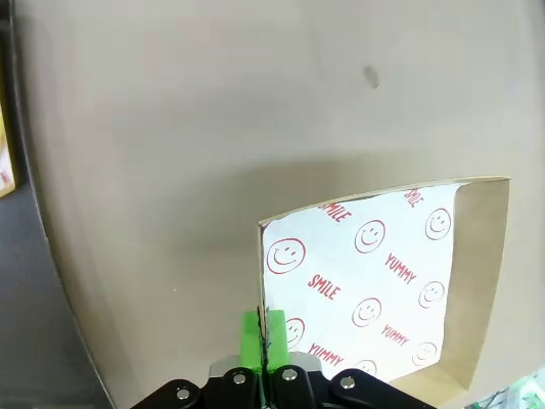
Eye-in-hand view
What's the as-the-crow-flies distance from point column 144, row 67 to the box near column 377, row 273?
0.205 metres
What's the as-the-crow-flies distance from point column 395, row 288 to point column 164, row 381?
0.223 metres
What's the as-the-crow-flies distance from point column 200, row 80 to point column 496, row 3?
0.271 metres
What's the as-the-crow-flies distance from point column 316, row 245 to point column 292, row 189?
0.113 metres
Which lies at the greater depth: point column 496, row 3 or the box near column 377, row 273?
point column 496, row 3
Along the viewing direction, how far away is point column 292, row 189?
0.270 metres
